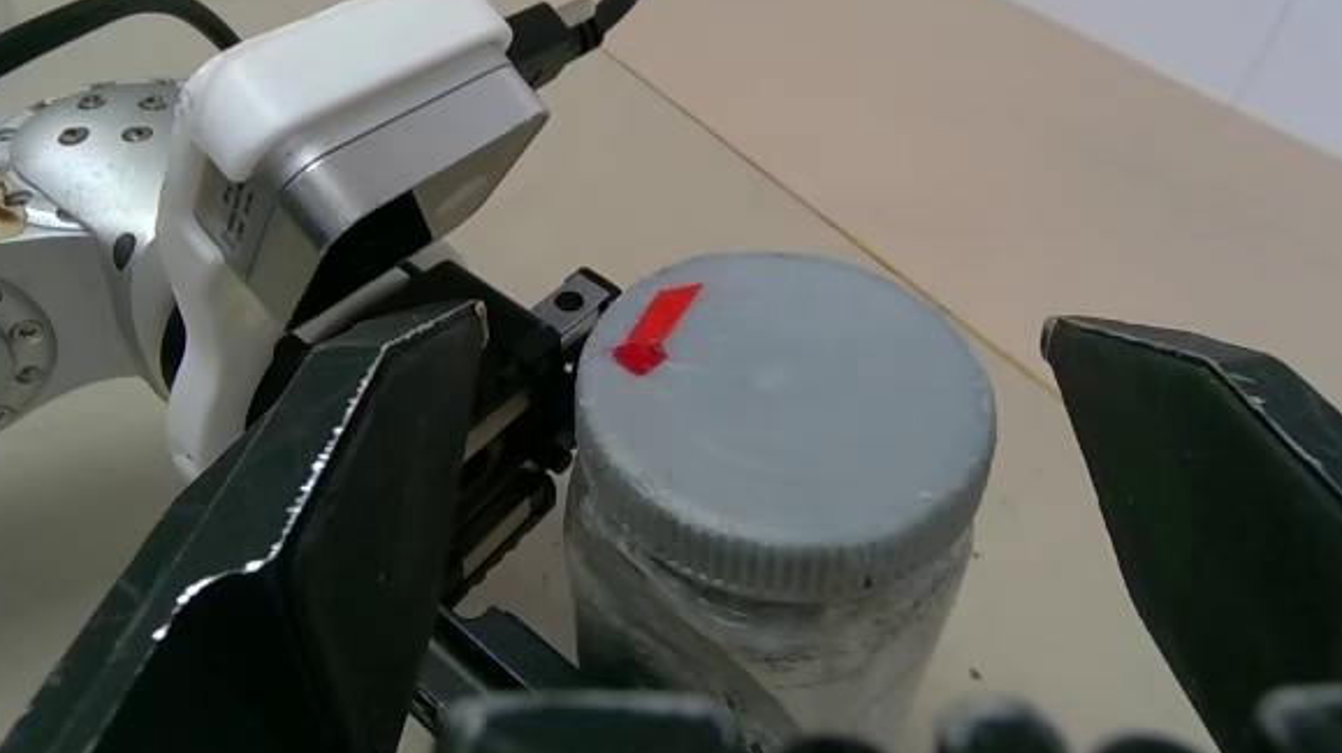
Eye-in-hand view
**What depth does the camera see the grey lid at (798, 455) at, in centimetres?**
Around 9.7 cm

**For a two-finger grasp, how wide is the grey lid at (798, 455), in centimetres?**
Around 4.7 cm

